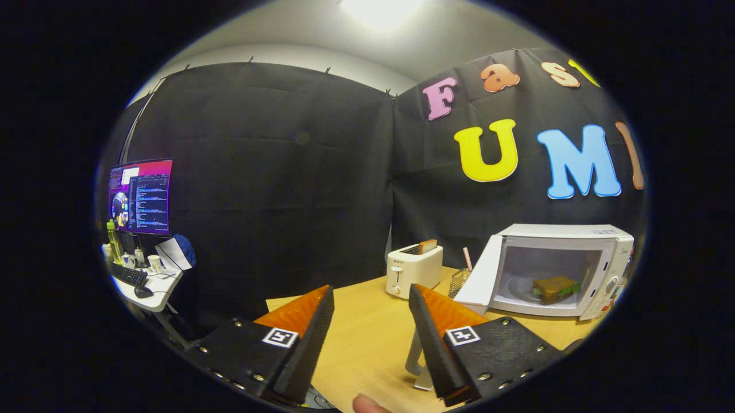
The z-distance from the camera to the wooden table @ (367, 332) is 14.2 in.
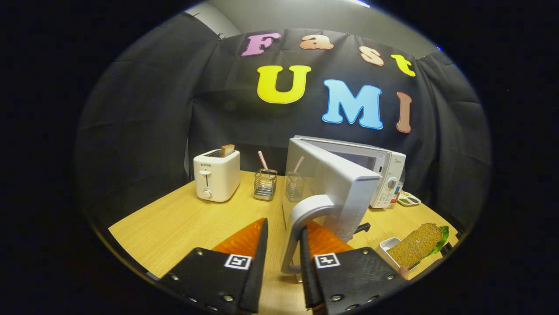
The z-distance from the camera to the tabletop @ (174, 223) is 11.4 in.
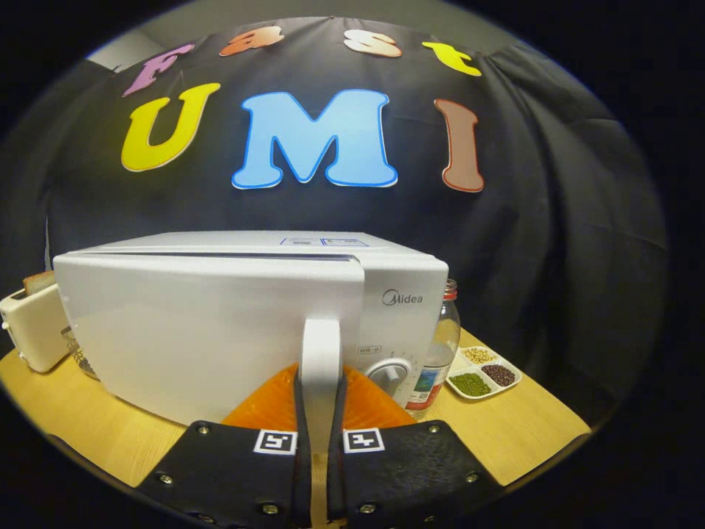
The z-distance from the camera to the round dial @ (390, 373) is 6.7 in.
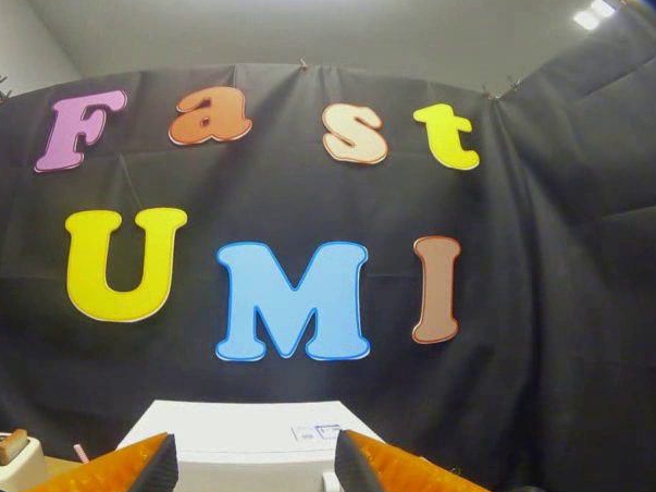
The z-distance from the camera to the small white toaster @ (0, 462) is 11.0 in.
